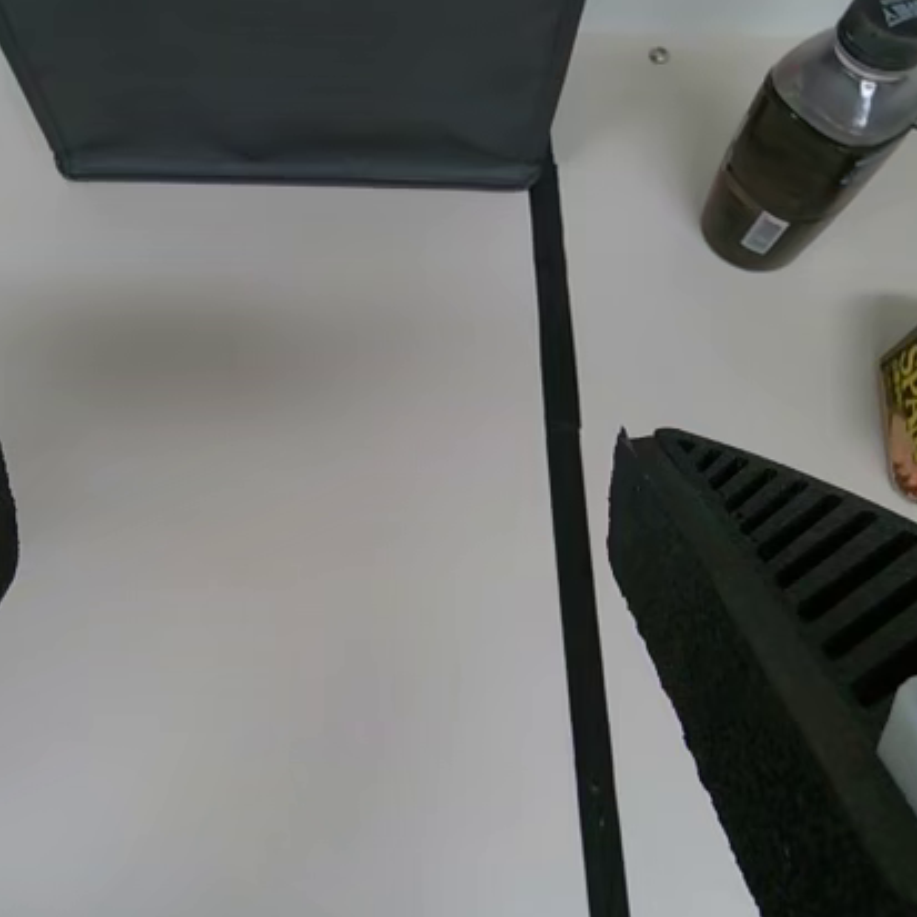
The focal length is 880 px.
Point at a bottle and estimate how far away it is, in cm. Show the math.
Location: (840, 103)
Opposite edges: (768, 73), (877, 168)
Span in the image = sqrt((877 - 768)**2 + (168 - 73)**2) = 145 px
Actual span ~ 7.2 cm
Distance = focal length * actual span / span in the image = 880 * 7.2 / 145 = 43.7 cm
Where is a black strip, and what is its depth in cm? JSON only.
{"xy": [547, 229], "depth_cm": 52.8}
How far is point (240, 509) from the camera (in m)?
0.45
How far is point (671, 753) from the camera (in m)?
0.40
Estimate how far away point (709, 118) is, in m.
0.57
